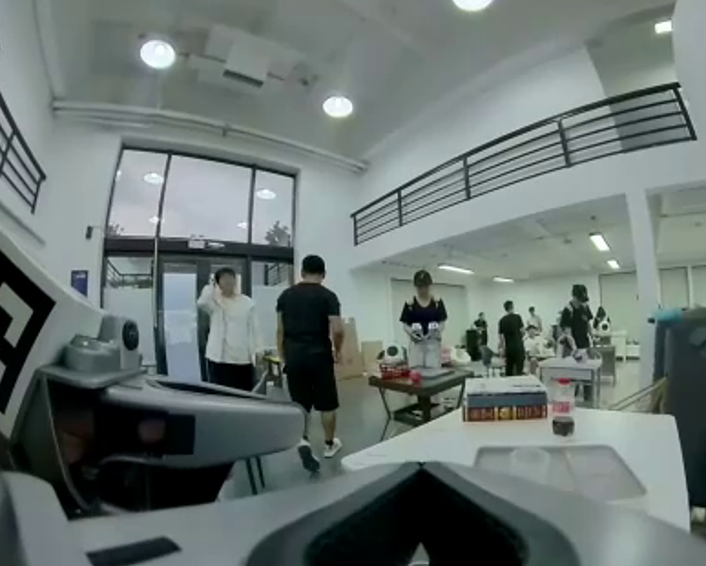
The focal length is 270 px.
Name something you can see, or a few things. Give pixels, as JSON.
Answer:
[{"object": "cup", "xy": [526, 462]}]

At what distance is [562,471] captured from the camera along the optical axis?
0.338m

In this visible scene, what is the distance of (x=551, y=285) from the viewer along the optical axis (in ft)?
17.986

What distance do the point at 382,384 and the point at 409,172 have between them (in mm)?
4565

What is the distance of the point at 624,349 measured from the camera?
4.026m

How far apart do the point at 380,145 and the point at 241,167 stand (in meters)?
3.035

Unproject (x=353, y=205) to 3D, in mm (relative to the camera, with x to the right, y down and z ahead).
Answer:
(-31, -1857, 6723)

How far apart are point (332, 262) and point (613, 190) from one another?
531.6cm

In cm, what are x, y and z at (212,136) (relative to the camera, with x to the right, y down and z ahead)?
(-289.5, -298.0, 536.9)

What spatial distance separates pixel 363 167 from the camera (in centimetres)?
663.6

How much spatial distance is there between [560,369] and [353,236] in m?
5.223

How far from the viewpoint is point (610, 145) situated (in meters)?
2.265

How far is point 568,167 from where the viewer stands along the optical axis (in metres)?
2.655

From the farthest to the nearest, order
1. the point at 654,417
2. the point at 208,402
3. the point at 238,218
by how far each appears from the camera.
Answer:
the point at 238,218 → the point at 654,417 → the point at 208,402

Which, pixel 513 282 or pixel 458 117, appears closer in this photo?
pixel 458 117

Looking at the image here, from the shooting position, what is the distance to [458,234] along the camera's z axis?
13.343 feet

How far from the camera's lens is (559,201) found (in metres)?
2.701

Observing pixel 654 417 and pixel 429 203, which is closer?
pixel 654 417
